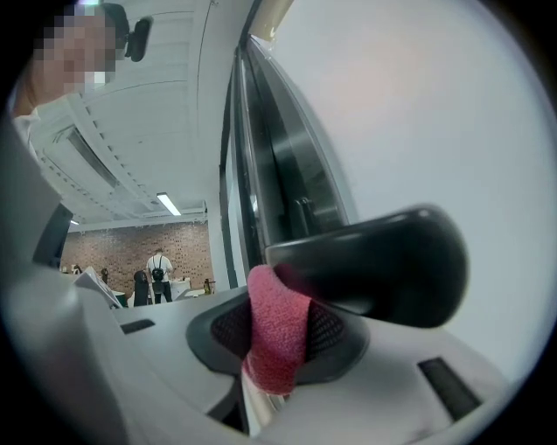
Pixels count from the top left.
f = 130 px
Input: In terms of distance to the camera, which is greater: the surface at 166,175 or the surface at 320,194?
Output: surface at 166,175
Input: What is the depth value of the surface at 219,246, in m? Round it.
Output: 2.3
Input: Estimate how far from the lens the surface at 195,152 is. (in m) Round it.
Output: 1.6
